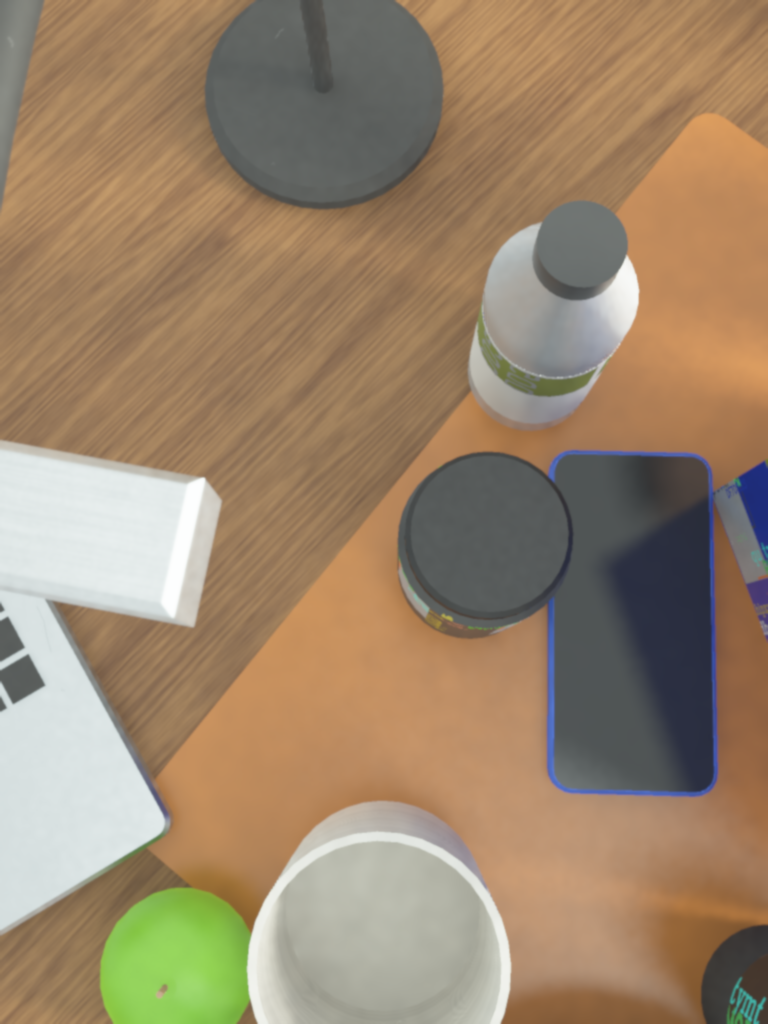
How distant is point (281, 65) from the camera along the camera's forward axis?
0.531m

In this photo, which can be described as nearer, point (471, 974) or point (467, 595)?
point (467, 595)

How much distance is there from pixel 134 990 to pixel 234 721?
11.7 cm

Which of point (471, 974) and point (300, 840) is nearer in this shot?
point (471, 974)

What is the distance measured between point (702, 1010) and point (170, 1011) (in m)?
0.223

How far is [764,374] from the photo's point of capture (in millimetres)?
524

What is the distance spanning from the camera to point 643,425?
52.1cm

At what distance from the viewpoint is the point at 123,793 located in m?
0.487

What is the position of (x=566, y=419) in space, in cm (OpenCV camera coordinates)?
(8.4, -4.2, 52.2)

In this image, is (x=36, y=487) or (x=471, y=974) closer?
(x=36, y=487)

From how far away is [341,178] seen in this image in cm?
52.3

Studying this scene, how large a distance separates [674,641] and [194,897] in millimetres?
229

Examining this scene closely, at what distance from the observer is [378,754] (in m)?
0.500

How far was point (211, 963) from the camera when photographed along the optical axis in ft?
1.434

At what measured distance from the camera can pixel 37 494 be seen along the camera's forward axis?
0.198 m

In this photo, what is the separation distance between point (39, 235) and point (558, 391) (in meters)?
0.262

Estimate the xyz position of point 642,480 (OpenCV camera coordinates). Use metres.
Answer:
(0.116, -0.014, 0.509)
